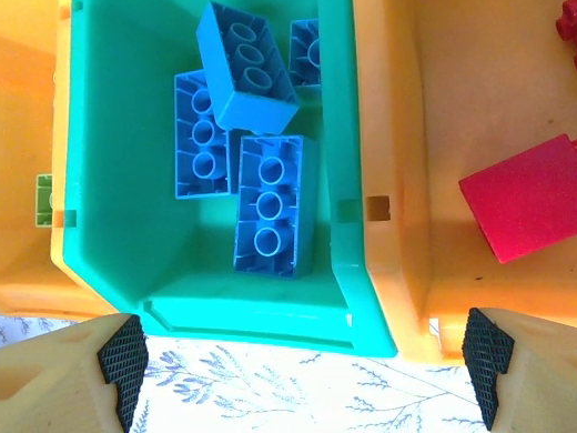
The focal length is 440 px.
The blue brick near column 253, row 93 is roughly 36 millimetres across.
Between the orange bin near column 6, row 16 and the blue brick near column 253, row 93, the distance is 156 millimetres.
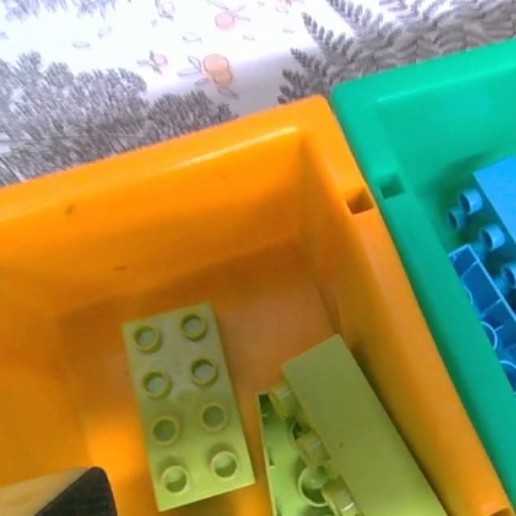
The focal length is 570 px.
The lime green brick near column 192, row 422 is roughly 31 millimetres across.
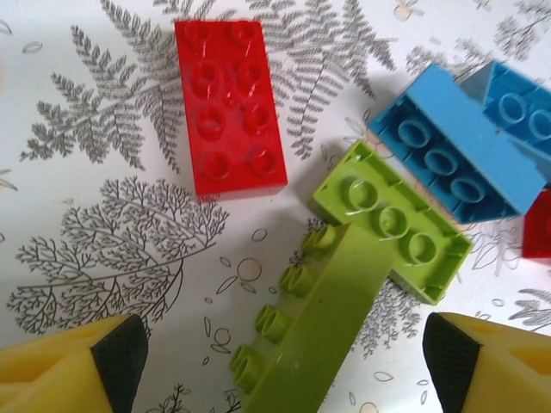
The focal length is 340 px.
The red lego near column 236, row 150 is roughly 31 millimetres across.
